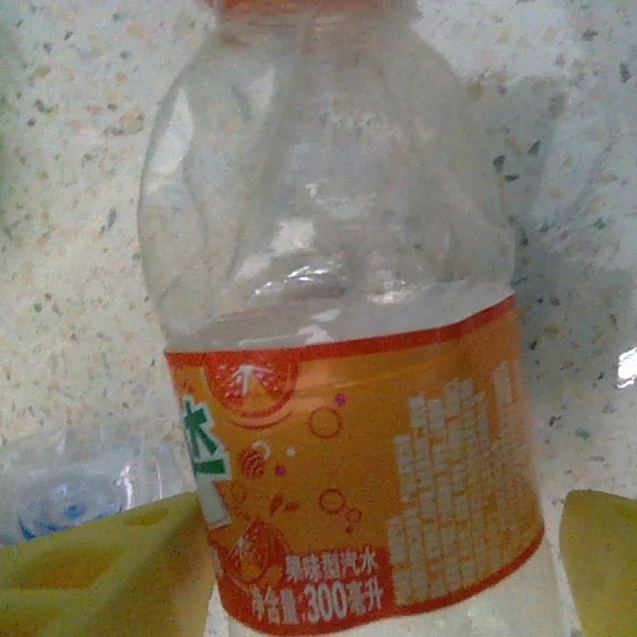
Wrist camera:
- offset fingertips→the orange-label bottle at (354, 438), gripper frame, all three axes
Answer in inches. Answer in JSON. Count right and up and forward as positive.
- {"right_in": -0.2, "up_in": 1.1, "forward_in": -0.5}
